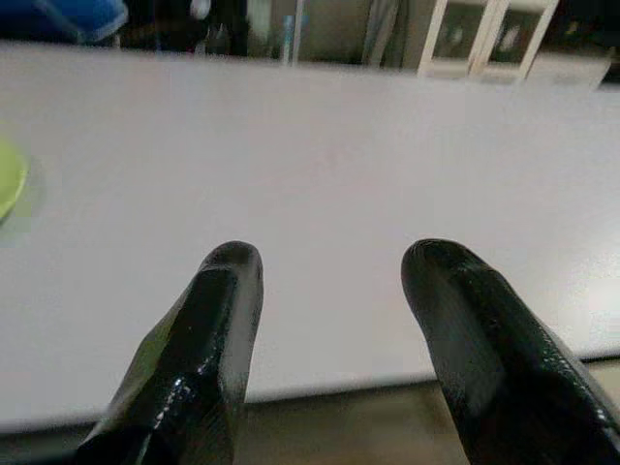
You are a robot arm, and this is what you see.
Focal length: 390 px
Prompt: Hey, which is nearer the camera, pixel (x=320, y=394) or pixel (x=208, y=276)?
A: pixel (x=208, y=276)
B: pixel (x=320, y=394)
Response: A: pixel (x=208, y=276)

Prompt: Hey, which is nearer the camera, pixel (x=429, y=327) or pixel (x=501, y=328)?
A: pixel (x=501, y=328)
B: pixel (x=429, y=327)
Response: A: pixel (x=501, y=328)

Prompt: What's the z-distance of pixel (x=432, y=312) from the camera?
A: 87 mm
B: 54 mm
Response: A: 87 mm

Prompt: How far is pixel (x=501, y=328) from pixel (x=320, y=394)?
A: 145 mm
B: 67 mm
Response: A: 145 mm

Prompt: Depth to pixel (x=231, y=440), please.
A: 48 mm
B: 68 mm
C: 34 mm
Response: B: 68 mm

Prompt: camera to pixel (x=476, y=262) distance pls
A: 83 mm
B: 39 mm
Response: A: 83 mm

